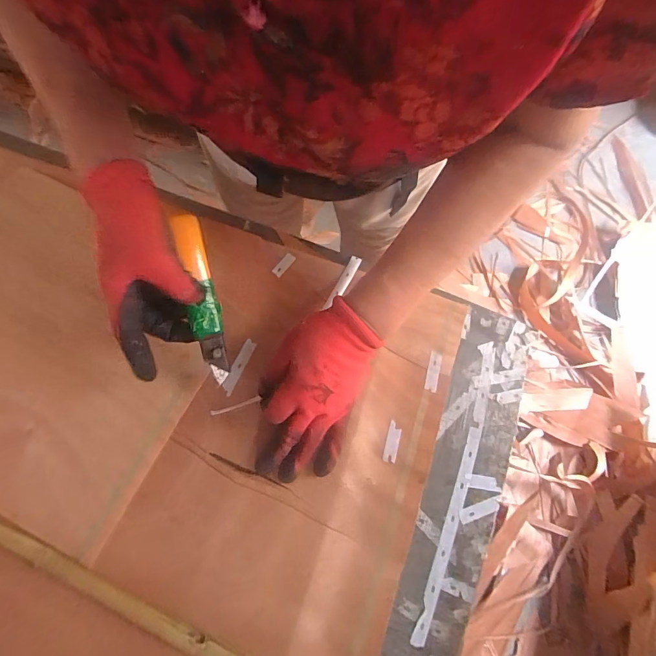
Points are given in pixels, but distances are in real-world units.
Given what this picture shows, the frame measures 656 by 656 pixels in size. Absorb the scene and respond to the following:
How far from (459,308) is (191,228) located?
31.0cm

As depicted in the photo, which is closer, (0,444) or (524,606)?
(0,444)

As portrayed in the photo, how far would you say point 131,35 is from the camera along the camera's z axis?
20.2 cm

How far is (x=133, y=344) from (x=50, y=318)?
0.17 m

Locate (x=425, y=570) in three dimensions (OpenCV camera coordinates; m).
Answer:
(0.095, 0.236, 0.369)

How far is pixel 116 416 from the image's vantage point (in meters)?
0.40

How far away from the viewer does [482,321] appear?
0.46 m

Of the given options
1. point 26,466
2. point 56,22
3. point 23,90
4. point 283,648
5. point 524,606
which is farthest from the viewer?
point 23,90

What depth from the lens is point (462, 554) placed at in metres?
0.37

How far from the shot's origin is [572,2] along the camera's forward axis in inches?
6.44

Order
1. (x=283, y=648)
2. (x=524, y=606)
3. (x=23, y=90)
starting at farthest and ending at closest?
(x=23, y=90) → (x=524, y=606) → (x=283, y=648)

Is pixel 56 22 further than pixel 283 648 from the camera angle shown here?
No

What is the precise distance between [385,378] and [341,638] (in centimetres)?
24.7

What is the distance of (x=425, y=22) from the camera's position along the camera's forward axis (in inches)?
7.04

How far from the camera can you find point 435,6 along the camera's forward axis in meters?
0.17

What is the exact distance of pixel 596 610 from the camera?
102.0 centimetres

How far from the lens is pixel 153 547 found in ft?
1.19

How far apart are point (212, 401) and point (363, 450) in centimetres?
16.7

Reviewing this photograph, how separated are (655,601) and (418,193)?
3.667 feet

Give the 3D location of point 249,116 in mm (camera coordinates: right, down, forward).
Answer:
(-53, -142, 255)

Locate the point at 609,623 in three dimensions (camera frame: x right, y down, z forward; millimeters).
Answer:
(734, 771, 986)

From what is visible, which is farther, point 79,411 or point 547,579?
point 547,579

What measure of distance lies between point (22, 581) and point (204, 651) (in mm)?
185
